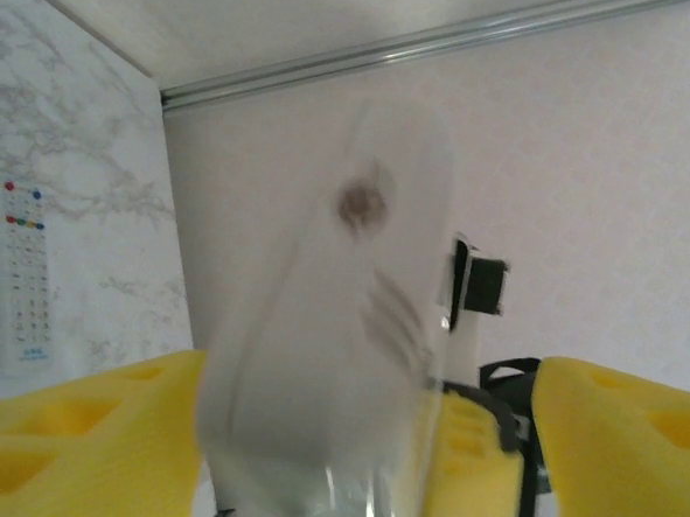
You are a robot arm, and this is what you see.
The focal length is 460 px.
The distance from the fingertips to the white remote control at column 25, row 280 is 17.7 in.
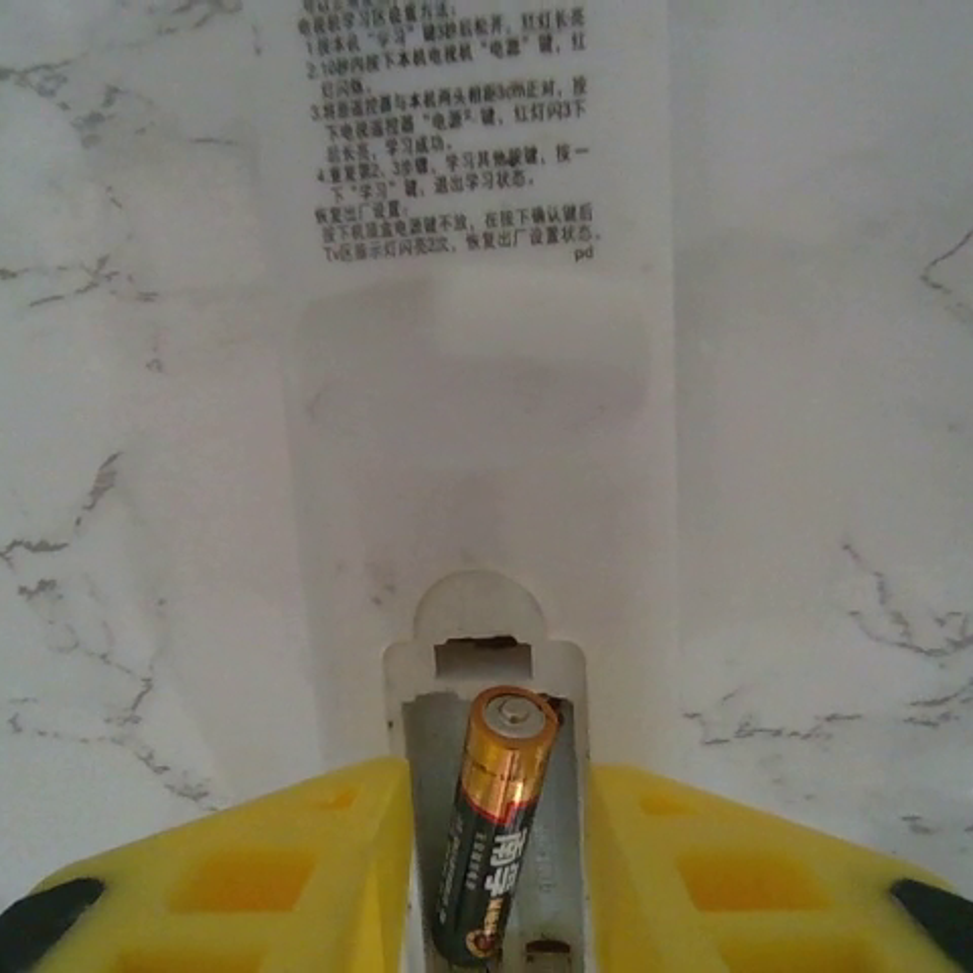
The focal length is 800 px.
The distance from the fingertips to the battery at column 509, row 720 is 0.4 in.
